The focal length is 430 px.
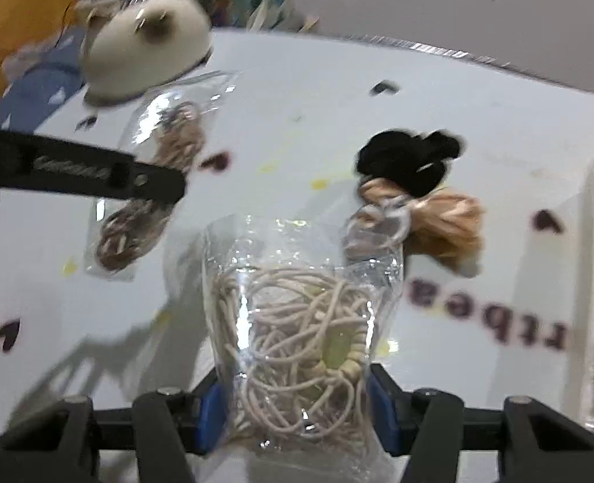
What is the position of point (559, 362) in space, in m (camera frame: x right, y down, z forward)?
(0.173, 0.077, 0.236)

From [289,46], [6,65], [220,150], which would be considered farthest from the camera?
[6,65]

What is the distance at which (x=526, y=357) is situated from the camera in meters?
0.243

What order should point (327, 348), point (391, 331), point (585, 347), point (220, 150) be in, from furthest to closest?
point (220, 150) → point (391, 331) → point (585, 347) → point (327, 348)

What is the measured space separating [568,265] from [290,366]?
26.1cm

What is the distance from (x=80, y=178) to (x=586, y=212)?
0.341 metres

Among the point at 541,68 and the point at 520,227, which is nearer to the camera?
the point at 520,227

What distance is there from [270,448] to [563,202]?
1.074 feet

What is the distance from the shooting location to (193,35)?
1.654 feet

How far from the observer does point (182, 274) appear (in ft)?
1.039

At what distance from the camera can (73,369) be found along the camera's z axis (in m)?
0.273

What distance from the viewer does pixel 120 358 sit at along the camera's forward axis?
0.904 feet

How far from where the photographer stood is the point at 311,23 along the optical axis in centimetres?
115.6

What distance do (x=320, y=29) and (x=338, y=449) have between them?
127.9 cm

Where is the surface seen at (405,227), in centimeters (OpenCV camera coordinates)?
(7.3, -1.0, 28.2)

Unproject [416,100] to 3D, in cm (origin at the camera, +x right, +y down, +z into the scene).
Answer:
(12.7, -15.1, 42.9)

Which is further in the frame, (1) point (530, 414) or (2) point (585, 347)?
(2) point (585, 347)

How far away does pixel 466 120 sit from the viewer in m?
0.401

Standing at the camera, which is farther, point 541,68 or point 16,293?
point 541,68

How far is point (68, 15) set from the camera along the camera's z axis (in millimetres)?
1017

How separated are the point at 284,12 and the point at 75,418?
1267mm

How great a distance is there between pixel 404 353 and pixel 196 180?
0.239 metres

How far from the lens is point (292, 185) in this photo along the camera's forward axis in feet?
1.192
